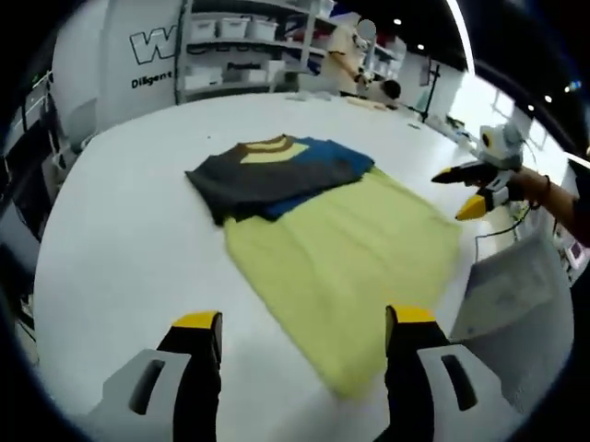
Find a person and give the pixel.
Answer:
(355, 55)

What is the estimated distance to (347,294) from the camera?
18.6cm

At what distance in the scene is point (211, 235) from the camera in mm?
215

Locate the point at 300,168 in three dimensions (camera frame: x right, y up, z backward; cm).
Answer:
(0.3, 9.4, -34.3)

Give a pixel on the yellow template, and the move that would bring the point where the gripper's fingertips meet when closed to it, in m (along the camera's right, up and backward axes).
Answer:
[346,258], offset (0.057, 0.007, -0.094)

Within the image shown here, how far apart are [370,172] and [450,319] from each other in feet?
1.030

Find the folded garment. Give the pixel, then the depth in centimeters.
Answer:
(272,170), 32.3 centimeters

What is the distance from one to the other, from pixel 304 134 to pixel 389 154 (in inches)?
9.76

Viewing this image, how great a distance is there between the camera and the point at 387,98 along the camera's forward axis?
184.9 cm

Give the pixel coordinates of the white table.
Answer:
(120, 240)

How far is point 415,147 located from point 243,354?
32.04 inches

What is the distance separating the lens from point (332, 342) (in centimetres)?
14.9

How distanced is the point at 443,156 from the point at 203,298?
3.294 feet

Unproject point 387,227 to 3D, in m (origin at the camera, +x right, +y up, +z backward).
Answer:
(0.129, -0.011, -0.267)

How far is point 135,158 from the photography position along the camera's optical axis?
0.321 meters

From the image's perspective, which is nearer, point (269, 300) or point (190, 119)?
point (269, 300)

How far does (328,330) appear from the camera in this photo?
0.157 m

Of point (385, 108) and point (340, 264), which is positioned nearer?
point (340, 264)

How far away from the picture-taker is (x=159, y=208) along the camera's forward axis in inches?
9.06

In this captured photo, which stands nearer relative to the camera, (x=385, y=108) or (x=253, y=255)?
(x=253, y=255)

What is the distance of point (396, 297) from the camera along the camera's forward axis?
0.188m
